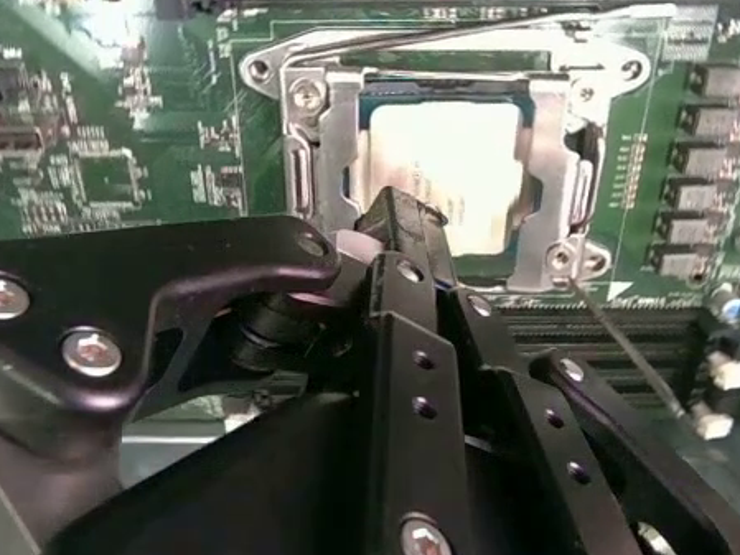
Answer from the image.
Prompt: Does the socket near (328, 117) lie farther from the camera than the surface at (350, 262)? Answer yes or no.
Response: Yes

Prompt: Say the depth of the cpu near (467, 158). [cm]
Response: 17.0 cm

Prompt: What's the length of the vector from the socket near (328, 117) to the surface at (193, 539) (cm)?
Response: 12.4 cm

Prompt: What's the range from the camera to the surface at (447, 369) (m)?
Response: 0.095 m

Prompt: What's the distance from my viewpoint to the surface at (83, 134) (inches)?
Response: 6.9 in

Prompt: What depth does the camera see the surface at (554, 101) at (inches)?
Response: 6.3 in

